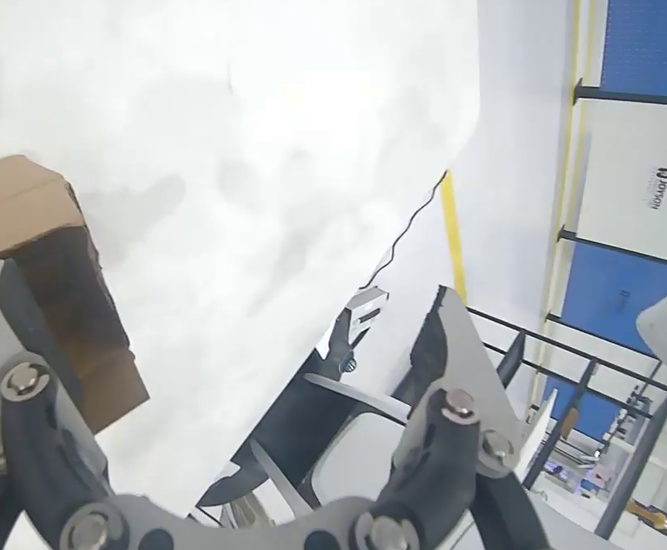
Operator: Distance of point <77, 152> from camera < 500 mm?
Robot: Yes.
Operator: how far away is point <375, 533> from the camera in this shot
Roughly is fine. Reply in plain English.
Robot: Around 60 mm.
Operator: Please verify whether the lens is less than 500 mm from point <234, 268>.
Robot: Yes.
Operator: Is it point <649, 59> or point <568, 150> that's closer to the camera? Reply in plain English.
Robot: Point <649, 59> is closer to the camera.
Operator: How far is point <615, 350> from where the picture was taken? Roughly is fine. Reply in plain English.
Robot: Somewhere near 4534 mm.
Operator: Distance of point <106, 274> from the lens? Roughly is fine. Reply in plain English.
Robot: Around 223 mm.
